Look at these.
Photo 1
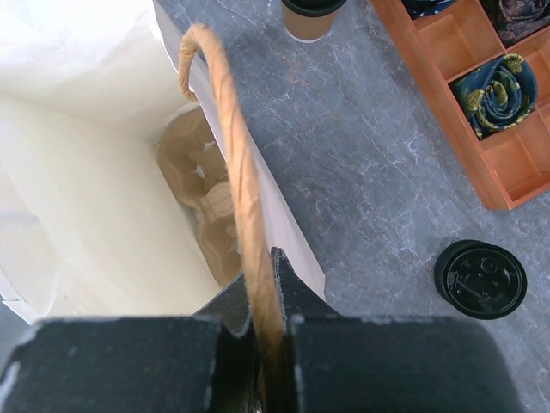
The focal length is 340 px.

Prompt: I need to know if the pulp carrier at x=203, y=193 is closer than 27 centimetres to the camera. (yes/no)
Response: no

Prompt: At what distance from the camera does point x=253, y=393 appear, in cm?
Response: around 7 centimetres

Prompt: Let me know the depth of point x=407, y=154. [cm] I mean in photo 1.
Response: around 45 centimetres

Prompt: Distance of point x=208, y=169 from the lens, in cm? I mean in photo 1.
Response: around 40 centimetres

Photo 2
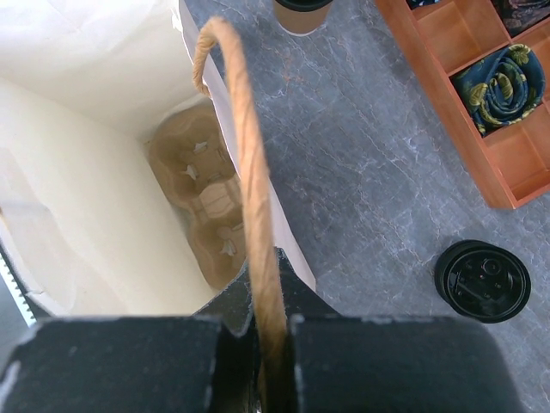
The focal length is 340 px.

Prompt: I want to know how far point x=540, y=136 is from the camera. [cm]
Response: around 41 centimetres

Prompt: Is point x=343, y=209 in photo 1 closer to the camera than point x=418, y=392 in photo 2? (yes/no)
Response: no

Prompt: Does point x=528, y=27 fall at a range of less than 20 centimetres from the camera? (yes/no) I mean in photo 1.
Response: no

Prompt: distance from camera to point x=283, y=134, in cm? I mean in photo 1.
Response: around 45 centimetres

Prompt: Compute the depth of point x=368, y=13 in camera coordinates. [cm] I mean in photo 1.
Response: around 45 centimetres

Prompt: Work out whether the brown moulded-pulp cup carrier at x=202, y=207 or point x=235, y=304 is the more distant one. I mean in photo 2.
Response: the brown moulded-pulp cup carrier at x=202, y=207

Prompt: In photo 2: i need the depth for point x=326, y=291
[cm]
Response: around 44 centimetres

